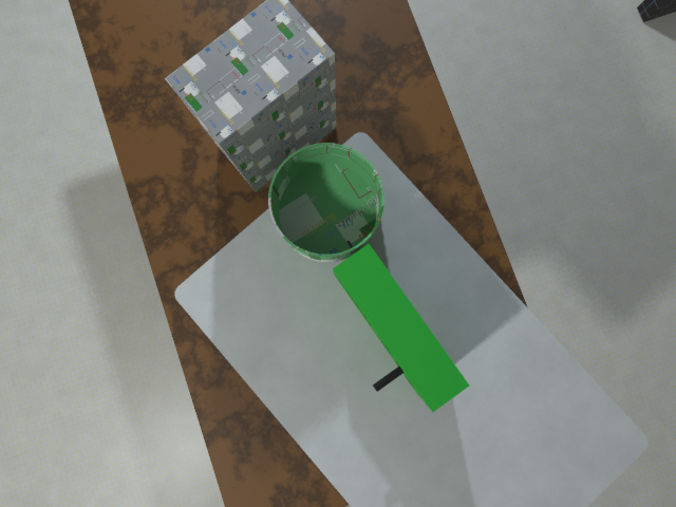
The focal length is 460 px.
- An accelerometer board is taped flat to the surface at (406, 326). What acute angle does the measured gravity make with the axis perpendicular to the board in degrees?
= 0
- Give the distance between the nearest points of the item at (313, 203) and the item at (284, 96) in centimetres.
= 1.6
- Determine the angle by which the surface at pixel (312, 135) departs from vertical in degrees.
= 0
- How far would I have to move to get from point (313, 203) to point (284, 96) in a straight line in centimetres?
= 21.2
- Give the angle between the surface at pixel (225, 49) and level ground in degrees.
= 0
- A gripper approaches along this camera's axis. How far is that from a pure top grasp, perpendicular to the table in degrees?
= 6
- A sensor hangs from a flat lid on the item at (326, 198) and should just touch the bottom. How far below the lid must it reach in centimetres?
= 8.2
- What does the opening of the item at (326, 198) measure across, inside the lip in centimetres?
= 14.4
